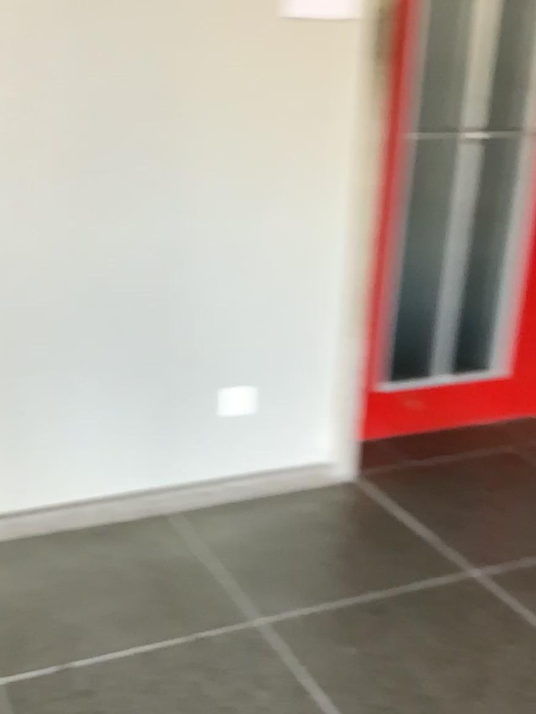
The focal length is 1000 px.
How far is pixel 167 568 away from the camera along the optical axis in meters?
2.74

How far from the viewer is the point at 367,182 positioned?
3.01 m

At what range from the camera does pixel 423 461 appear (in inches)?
139

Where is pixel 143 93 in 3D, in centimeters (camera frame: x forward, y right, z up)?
(267, -32, 68)

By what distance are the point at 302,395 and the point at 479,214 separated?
3.22 ft

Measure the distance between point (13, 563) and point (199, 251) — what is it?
102cm

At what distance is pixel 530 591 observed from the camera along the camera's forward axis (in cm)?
273

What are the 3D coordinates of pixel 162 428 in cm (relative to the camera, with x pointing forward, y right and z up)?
(300, -32, -22)

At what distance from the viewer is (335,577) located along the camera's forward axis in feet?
9.03

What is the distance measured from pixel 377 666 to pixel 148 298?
119cm

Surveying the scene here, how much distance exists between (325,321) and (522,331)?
1025 millimetres

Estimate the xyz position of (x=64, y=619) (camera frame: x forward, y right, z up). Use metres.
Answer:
(2.47, -0.51, -0.66)

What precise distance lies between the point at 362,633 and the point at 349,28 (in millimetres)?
1638

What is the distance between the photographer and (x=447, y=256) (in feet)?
11.7

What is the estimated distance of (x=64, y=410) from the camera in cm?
285

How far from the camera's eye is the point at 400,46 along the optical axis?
297 cm

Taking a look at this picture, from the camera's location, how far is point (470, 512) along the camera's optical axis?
10.4 feet
